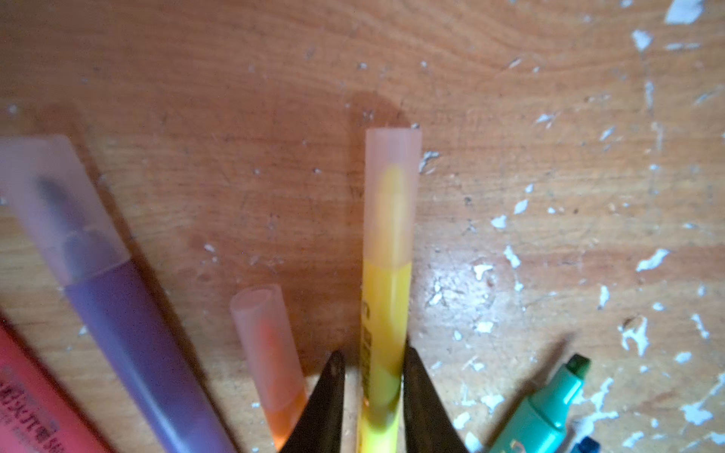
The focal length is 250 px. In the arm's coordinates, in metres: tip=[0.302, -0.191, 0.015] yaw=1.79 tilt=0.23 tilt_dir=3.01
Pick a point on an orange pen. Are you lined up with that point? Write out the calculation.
Orange pen: at (284, 418)
Where the gripper would land: (367, 362)
Gap right in the picture ≈ -0.030 m
Gap up in the picture ≈ -0.010 m
Picture right, in the arm's axes = (cos(yaw), sin(yaw)) = (cos(1.79), sin(1.79)) = (-0.217, 0.976)
Picture up, in the arm's axes = (-sin(yaw), cos(yaw)) = (-0.976, -0.217)
Move = gap right * picture right + gap up * picture up = -0.030 * (-0.217, 0.976) + (-0.010) * (-0.976, -0.217) = (0.016, -0.027) m
New position = tip + move = (0.302, -0.191) + (0.016, -0.027) = (0.318, -0.218) m
Distance to move = sqrt(0.016^2 + (-0.027)^2) = 0.031 m
Lined up (within 0.02 m)? 0.031 >= 0.02, so no
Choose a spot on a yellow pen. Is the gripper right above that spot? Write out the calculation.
Yellow pen: at (386, 313)
Where the gripper would land: (367, 362)
Gap right in the picture ≈ 0.005 m
Gap up in the picture ≈ 0.028 m
Picture right, in the arm's axes = (cos(yaw), sin(yaw)) = (cos(1.79), sin(1.79)) = (-0.217, 0.976)
Picture up, in the arm's axes = (-sin(yaw), cos(yaw)) = (-0.976, -0.217)
Move = gap right * picture right + gap up * picture up = 0.005 * (-0.217, 0.976) + 0.028 * (-0.976, -0.217) = (-0.028, -0.001) m
New position = tip + move = (0.302, -0.191) + (-0.028, -0.001) = (0.274, -0.192) m
Distance to move = sqrt((-0.028)^2 + (-0.001)^2) = 0.028 m
Lined up (within 0.02 m)? 0.028 >= 0.02, so no
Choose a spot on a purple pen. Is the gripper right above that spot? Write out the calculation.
Purple pen: at (137, 333)
Where the gripper would land: (367, 362)
Gap right in the picture ≈ -0.071 m
Gap up in the picture ≈ 0.023 m
Picture right, in the arm's axes = (cos(yaw), sin(yaw)) = (cos(1.79), sin(1.79)) = (-0.217, 0.976)
Picture up, in the arm's axes = (-sin(yaw), cos(yaw)) = (-0.976, -0.217)
Move = gap right * picture right + gap up * picture up = -0.071 * (-0.217, 0.976) + 0.023 * (-0.976, -0.217) = (-0.007, -0.074) m
New position = tip + move = (0.302, -0.191) + (-0.007, -0.074) = (0.295, -0.265) m
Distance to move = sqrt((-0.007)^2 + (-0.074)^2) = 0.074 m
Lined up (within 0.02 m)? 0.074 >= 0.02, so no
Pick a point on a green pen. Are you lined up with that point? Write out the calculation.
Green pen: at (549, 408)
Where the gripper would land: (367, 362)
Gap right in the picture ≈ 0.068 m
Gap up in the picture ≈ -0.016 m
Picture right, in the arm's axes = (cos(yaw), sin(yaw)) = (cos(1.79), sin(1.79)) = (-0.217, 0.976)
Picture up, in the arm's axes = (-sin(yaw), cos(yaw)) = (-0.976, -0.217)
Move = gap right * picture right + gap up * picture up = 0.068 * (-0.217, 0.976) + (-0.016) * (-0.976, -0.217) = (0.001, 0.070) m
New position = tip + move = (0.302, -0.191) + (0.001, 0.070) = (0.303, -0.121) m
Distance to move = sqrt(0.001^2 + 0.070^2) = 0.070 m
Lined up (within 0.02 m)? 0.070 >= 0.02, so no
